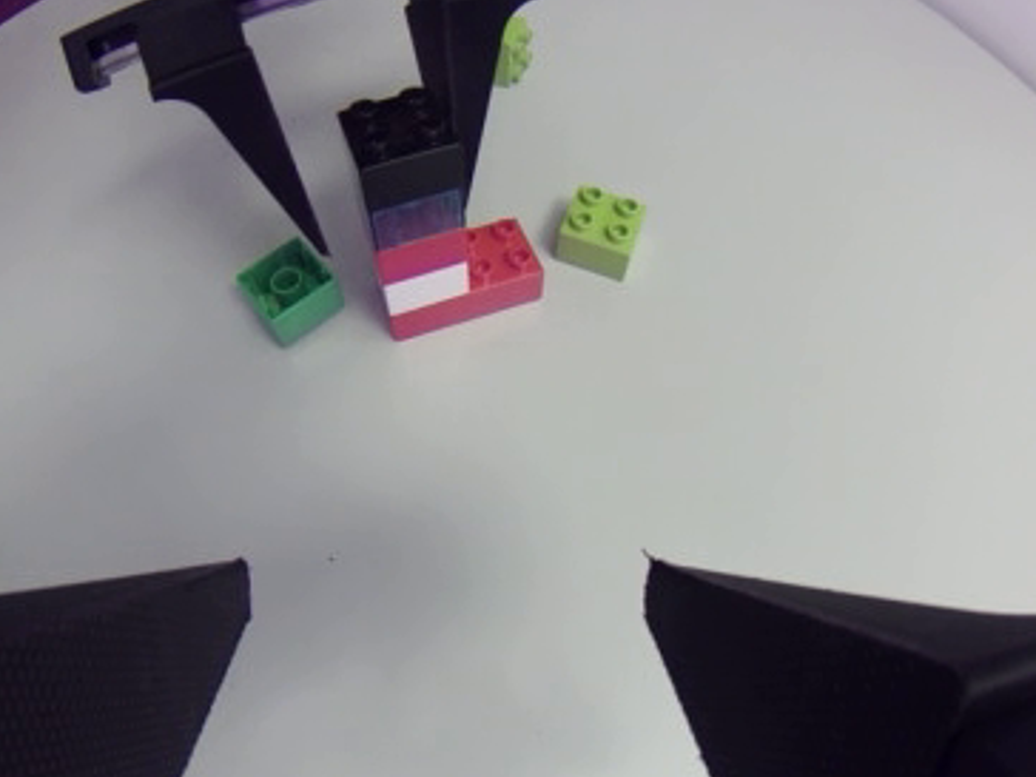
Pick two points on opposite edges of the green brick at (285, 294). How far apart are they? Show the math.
Physical span ~ 3.3 cm
Edge pixels: (260, 312), (326, 267)
Apparent span = sqrt((326 - 260)**2 + (312 - 267)**2) = 80 px
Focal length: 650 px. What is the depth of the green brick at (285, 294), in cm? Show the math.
Distance from the camera = focal length * physical span / apparent span = 650 * 3.3 / 80 = 26.8 cm
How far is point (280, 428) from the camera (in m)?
0.245
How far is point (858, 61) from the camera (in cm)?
35.3
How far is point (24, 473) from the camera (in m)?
0.241
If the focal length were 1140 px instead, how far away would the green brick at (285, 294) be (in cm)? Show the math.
Distance from the camera = focal length * physical span / apparent span = 1140 * 3.3 / 80 = 47.0 cm
